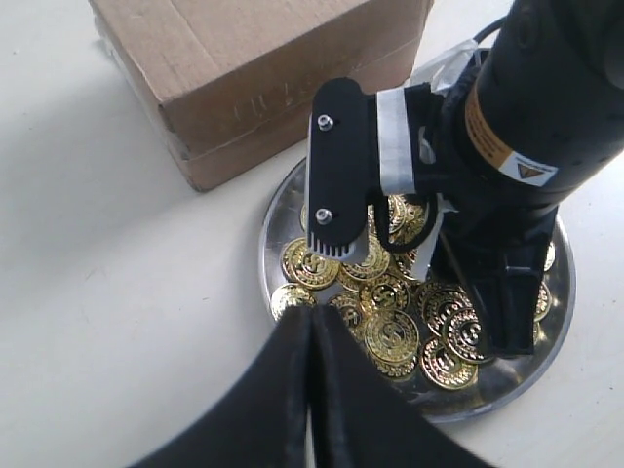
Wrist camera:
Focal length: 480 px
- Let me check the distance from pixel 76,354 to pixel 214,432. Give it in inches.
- 11.2 inches
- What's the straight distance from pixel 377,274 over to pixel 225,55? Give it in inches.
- 6.5 inches
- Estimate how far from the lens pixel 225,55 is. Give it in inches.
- 10.7 inches
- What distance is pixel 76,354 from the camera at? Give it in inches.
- 12.1 inches
